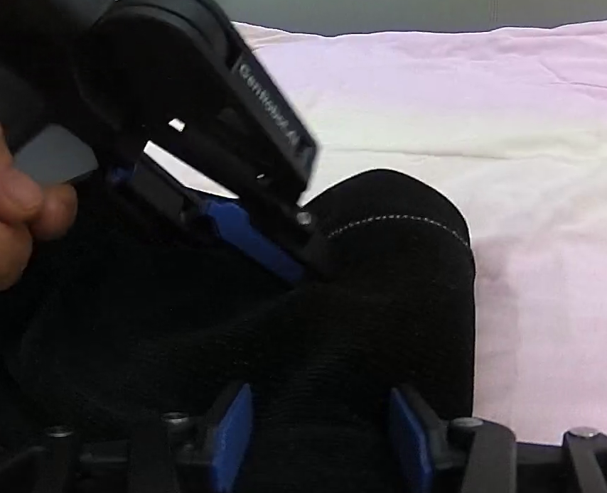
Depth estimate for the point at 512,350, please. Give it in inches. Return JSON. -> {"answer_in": 7.4}
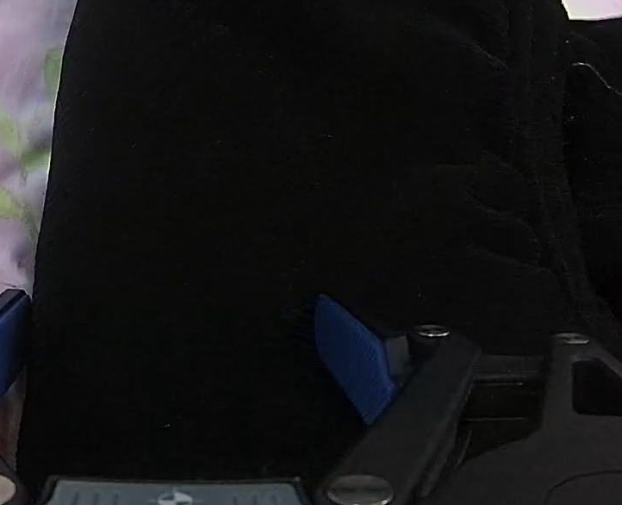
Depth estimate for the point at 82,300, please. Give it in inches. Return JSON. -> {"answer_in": 5.1}
